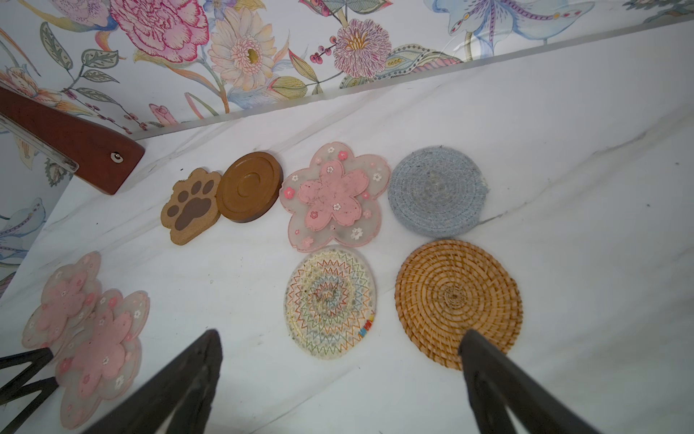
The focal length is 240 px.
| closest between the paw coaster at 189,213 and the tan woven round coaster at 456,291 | tan woven round coaster |
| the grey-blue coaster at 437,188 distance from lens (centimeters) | 27.4 |
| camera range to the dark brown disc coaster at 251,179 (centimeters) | 37.0 |
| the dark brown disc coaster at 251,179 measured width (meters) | 0.109 |
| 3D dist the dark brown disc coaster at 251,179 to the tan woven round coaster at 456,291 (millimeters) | 302 |
